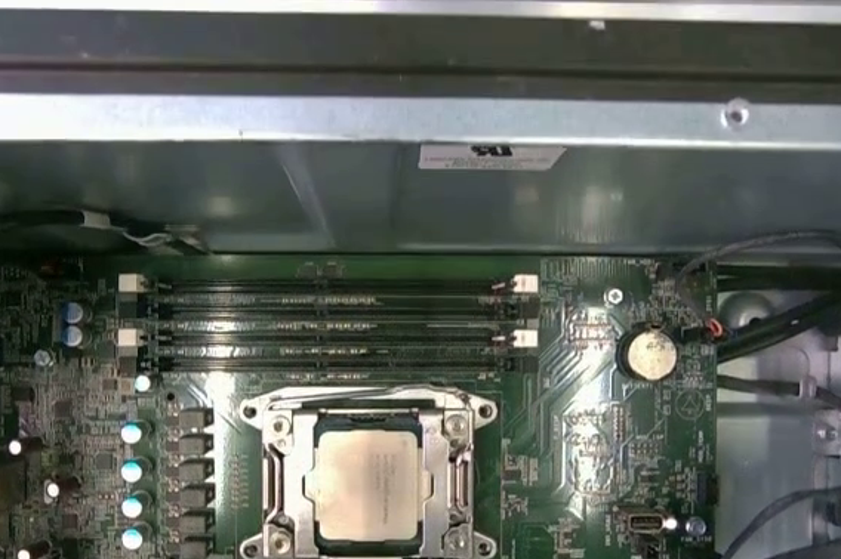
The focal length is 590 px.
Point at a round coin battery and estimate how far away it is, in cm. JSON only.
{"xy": [649, 354], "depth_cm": 23.7}
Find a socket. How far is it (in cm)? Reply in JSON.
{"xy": [367, 481], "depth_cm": 23.2}
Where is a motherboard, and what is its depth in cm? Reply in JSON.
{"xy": [588, 469], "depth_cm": 24.3}
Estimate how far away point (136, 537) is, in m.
0.229
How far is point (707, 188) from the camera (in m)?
0.147
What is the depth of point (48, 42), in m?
0.085
